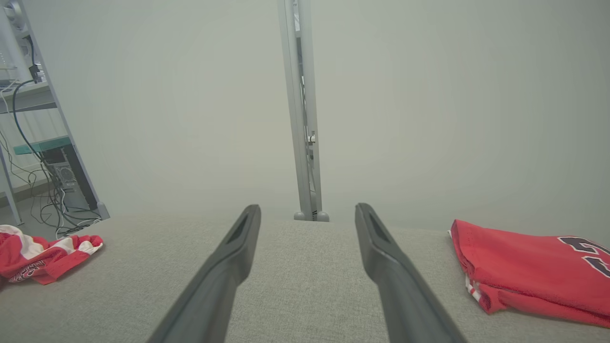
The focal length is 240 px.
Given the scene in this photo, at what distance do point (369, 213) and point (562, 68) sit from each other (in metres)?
0.680

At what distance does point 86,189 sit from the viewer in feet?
5.308

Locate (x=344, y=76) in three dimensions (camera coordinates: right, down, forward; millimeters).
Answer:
(104, -292, 596)

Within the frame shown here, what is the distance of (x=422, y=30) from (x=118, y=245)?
767 mm

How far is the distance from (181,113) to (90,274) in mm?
564

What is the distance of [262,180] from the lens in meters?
0.773

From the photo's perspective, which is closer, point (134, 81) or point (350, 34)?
point (350, 34)

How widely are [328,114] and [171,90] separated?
0.508 m

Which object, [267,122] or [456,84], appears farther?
[267,122]

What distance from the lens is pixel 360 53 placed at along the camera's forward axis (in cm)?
56.6

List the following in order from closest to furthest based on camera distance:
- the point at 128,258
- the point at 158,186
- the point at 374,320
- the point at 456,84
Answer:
1. the point at 374,320
2. the point at 128,258
3. the point at 456,84
4. the point at 158,186

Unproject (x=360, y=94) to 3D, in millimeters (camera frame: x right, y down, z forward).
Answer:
(143, -248, 599)

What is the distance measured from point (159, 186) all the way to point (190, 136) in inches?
10.81

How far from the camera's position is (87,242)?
16.00 inches

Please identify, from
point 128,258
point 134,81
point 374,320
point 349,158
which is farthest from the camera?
point 134,81

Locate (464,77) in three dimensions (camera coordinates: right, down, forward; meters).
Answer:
(0.364, -0.257, 0.519)

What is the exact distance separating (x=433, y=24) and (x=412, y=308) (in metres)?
0.646

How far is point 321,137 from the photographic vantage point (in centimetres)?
67.5

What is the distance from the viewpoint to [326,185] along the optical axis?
0.727 metres

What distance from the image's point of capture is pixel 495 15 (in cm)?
46.1

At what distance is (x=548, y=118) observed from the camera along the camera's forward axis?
49.6 cm

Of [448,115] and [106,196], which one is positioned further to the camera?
[106,196]

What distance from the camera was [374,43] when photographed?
54.9 cm
